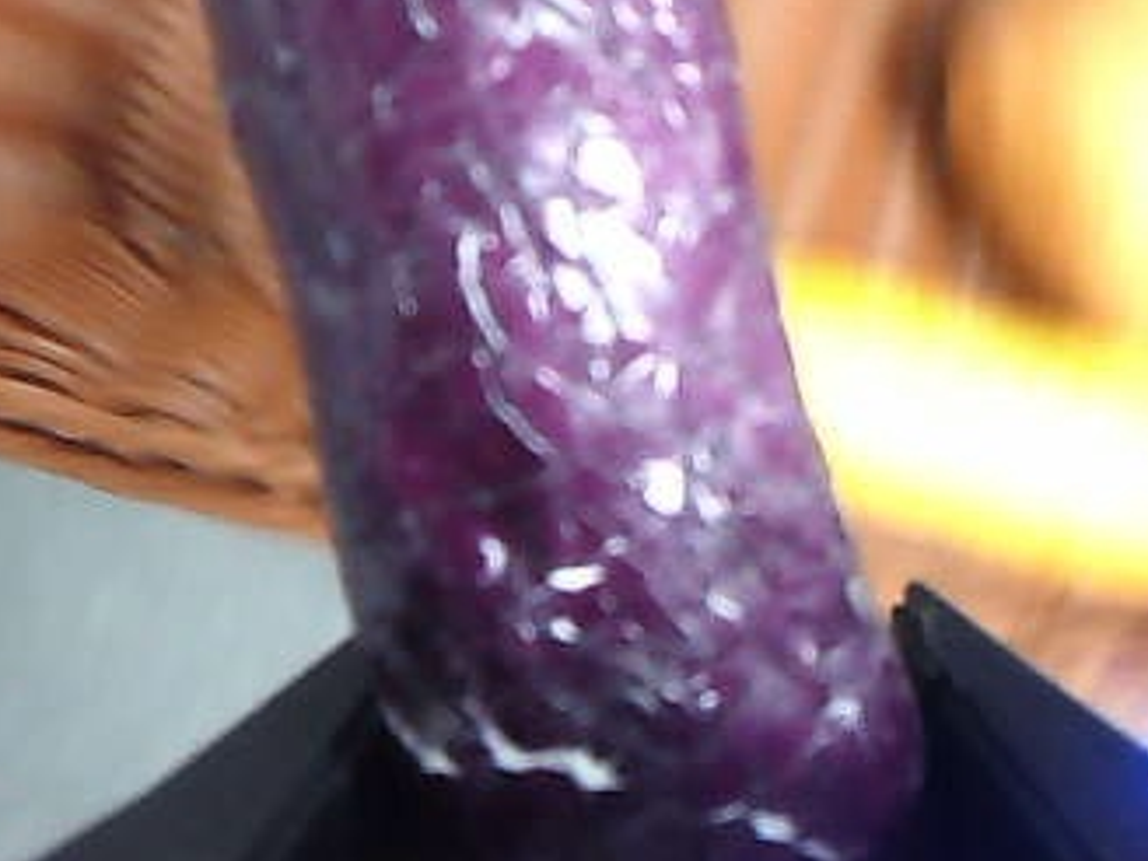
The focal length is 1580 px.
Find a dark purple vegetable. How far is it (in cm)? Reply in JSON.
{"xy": [523, 176], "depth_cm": 8.3}
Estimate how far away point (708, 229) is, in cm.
8.6
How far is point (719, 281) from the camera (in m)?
0.09
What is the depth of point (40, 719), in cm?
36.5
